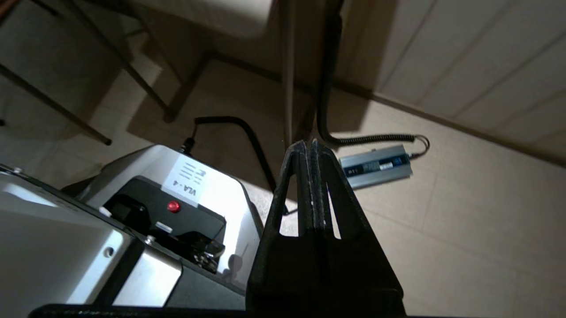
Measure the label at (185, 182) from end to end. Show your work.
Actual size ~ 9.3 cm
Edges: (179, 196), (196, 161)
Size in the image = sqrt((196 - 179)**2 + (196 - 161)**2) = 39 px
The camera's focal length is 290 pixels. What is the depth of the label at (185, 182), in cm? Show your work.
Depth = focal length * actual size / size in the image = 290 * 9.3 / 39 = 69.2 cm
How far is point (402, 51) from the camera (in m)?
0.768
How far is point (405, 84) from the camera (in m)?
0.889
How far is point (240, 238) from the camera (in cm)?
65.6
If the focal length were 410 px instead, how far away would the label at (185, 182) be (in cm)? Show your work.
Depth = focal length * actual size / size in the image = 410 * 9.3 / 39 = 97.8 cm
